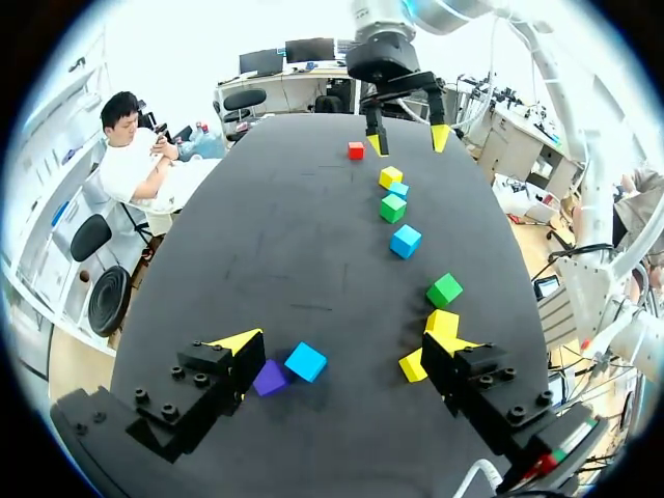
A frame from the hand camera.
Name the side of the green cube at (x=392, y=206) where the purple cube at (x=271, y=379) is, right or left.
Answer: Left.
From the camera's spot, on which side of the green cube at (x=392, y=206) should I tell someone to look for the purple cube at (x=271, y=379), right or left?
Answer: Left.
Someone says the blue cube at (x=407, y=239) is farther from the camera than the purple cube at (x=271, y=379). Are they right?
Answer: Yes.
